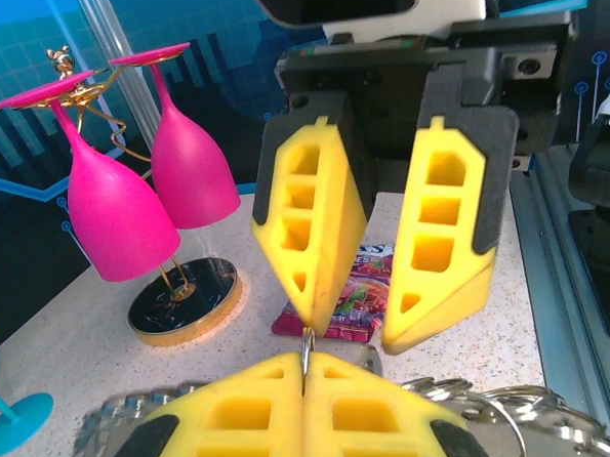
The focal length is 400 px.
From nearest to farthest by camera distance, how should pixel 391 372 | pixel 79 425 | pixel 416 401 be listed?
pixel 416 401
pixel 391 372
pixel 79 425

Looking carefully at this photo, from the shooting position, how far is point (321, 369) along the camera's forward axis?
81mm

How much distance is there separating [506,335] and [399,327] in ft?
1.044

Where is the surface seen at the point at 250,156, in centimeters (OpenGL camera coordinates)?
(-11.6, 15.3, -84.7)

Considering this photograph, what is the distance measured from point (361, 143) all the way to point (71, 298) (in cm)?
65.3

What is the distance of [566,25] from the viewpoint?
11.2 cm

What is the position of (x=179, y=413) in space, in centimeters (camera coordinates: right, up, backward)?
(-2.1, -3.0, -6.5)

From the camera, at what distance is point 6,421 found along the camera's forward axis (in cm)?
43.7

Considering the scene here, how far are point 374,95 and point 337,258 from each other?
0.056 m

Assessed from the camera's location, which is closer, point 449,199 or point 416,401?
point 416,401

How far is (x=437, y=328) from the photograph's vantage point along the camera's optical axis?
110 millimetres

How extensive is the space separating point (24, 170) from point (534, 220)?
2.490 ft

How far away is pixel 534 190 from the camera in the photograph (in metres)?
0.562

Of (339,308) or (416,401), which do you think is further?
(339,308)

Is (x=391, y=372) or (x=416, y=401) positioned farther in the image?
(x=391, y=372)

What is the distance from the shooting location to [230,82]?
2.514 ft

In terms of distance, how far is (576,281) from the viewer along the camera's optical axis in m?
0.402

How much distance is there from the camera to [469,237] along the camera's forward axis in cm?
10.4

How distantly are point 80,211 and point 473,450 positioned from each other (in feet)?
1.150

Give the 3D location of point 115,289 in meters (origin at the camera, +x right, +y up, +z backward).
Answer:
(-0.304, -0.098, -0.631)

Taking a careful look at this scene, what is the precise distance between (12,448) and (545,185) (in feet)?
2.365

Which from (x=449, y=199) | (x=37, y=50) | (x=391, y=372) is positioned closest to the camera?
(x=449, y=199)

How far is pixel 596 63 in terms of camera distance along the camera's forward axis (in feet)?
1.864
